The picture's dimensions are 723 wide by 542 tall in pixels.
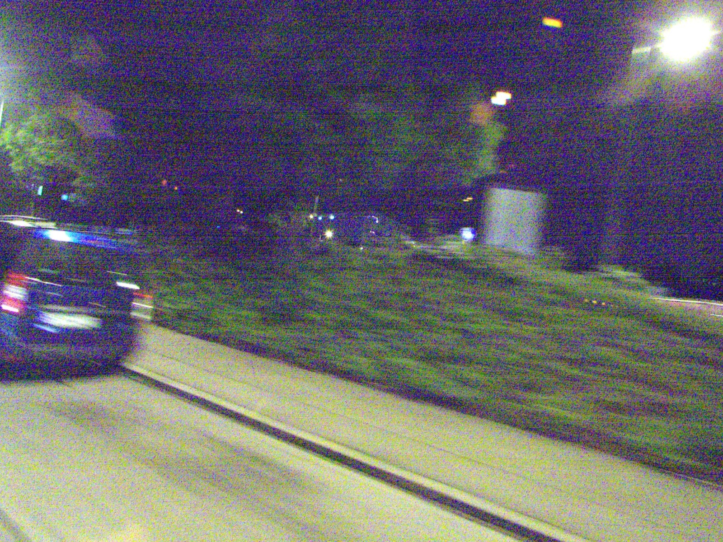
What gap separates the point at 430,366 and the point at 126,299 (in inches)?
184

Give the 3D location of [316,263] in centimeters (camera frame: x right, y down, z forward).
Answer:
(-128, -21, 1262)

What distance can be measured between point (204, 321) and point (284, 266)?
244 cm

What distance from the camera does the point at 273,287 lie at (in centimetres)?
1044

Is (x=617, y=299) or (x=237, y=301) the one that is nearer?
(x=617, y=299)

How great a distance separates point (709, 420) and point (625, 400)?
928 millimetres

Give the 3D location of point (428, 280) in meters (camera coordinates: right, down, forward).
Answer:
(1.61, 0.23, 10.84)

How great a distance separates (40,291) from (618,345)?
8.28m

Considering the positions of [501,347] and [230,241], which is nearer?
[501,347]

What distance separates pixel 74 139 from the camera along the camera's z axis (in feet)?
50.2

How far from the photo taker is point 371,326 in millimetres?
8955

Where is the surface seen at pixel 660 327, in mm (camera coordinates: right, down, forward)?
(5282, 957, 7999)

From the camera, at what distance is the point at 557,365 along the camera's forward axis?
7.14m

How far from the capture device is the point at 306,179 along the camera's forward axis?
11.1 m

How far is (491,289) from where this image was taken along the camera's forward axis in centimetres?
999

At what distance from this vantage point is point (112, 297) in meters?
5.28

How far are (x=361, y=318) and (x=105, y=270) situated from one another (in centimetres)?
532

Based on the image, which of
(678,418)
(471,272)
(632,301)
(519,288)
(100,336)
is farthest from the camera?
(471,272)

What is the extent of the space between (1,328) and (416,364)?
5.50 m

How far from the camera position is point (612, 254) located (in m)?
12.4

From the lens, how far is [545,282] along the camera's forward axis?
31.5ft

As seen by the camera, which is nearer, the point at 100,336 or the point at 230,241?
the point at 100,336

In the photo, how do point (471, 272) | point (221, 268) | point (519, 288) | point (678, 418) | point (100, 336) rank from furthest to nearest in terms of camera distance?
point (221, 268)
point (471, 272)
point (519, 288)
point (678, 418)
point (100, 336)
